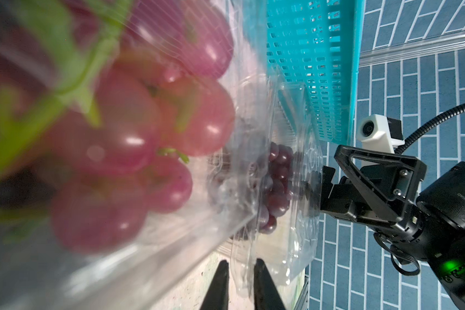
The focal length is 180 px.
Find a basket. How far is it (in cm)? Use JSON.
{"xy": [315, 12], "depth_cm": 14.9}
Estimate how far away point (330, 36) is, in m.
0.16
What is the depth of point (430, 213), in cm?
22.2
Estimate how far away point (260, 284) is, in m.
0.07
